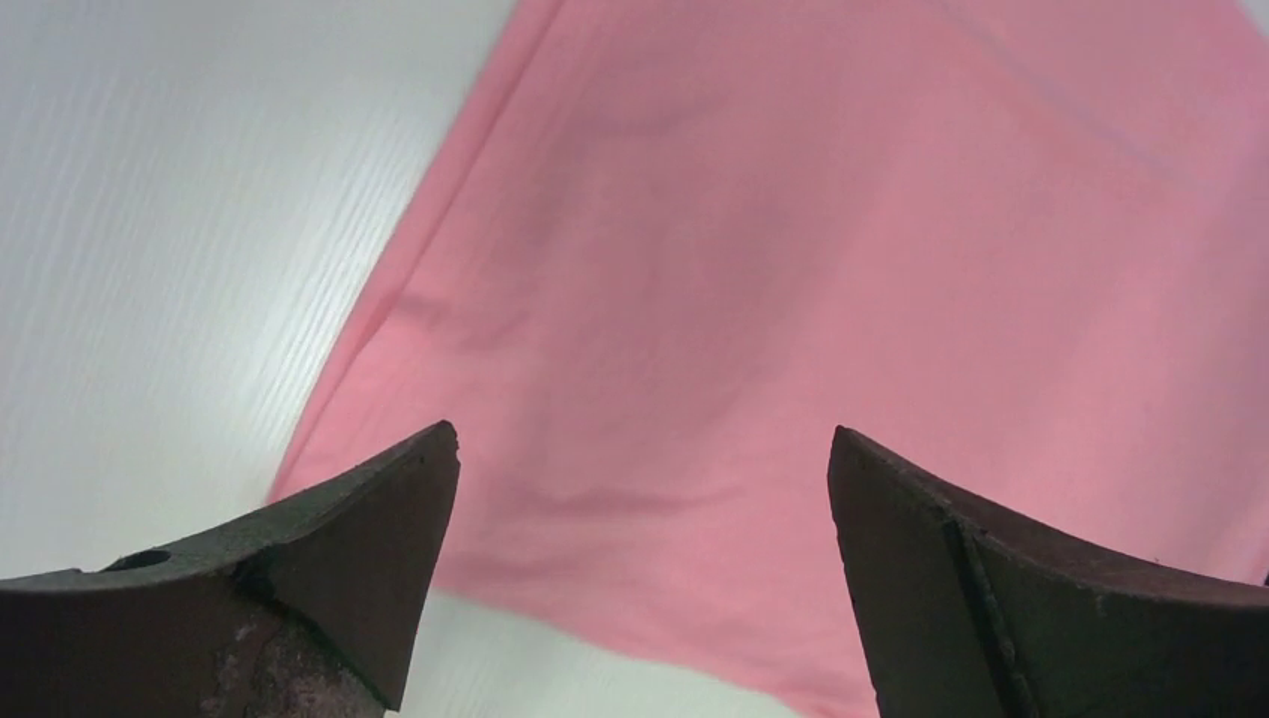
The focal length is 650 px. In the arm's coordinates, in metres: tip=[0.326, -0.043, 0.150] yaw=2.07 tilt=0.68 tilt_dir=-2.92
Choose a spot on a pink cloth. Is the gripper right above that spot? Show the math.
Pink cloth: pixel (786, 220)
Where the gripper would land: (568, 328)
Error right in the picture ~ 0.100 m
Error up in the picture ~ 0.048 m
Picture right, in the arm's axes = (cos(yaw), sin(yaw)) = (cos(2.07), sin(2.07)) = (-0.479, 0.878)
Picture up, in the arm's axes = (-sin(yaw), cos(yaw)) = (-0.878, -0.479)
Move = error right * picture right + error up * picture up = 0.100 * (-0.479, 0.878) + 0.048 * (-0.878, -0.479) = (-0.090, 0.065) m
Goal = tip + move = (0.326, -0.043) + (-0.090, 0.065) = (0.236, 0.022) m
Length of the move = sqrt((-0.090)**2 + 0.065**2) = 0.111 m
Lined up (within 0.02 m)? 0.111 >= 0.02, so no
